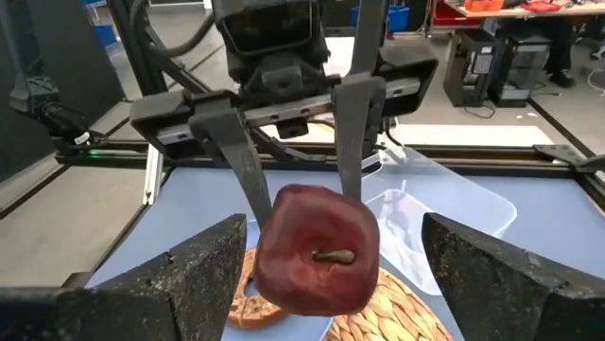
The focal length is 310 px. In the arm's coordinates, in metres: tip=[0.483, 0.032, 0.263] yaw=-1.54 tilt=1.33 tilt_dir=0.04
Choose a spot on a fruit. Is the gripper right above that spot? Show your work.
Fruit: at (317, 251)
Going straight down, the gripper lands at: (334, 270)
Offset right in the image ≈ -0.007 m
Offset up in the image ≈ 0.007 m
Image right, in the arm's axes = (cos(yaw), sin(yaw)) = (cos(-1.54), sin(-1.54)) = (0.031, -1.000)
Image up, in the arm's axes = (-sin(yaw), cos(yaw)) = (1.000, 0.031)
Move = offset right × image right + offset up × image up = -0.007 × (0.031, -1.000) + 0.007 × (1.000, 0.031) = (0.007, 0.007) m
Goal = tip + move = (0.483, 0.032) + (0.007, 0.007) = (0.490, 0.039) m
Distance to move = √(0.007² + 0.007²) = 0.010 m
Lined up (within 0.02 m)? 0.010 < 0.02, so yes
